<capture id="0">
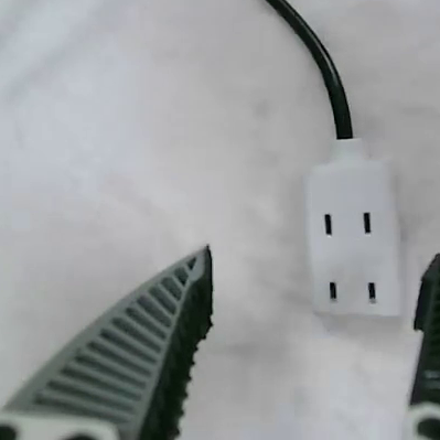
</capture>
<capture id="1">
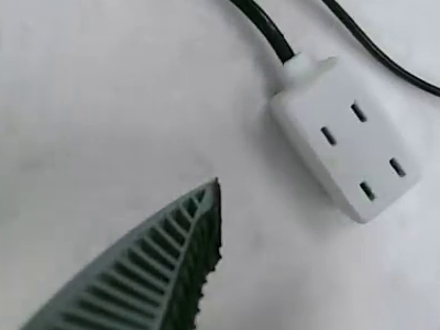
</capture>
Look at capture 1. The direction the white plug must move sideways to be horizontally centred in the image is left.
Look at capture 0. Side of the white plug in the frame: right.
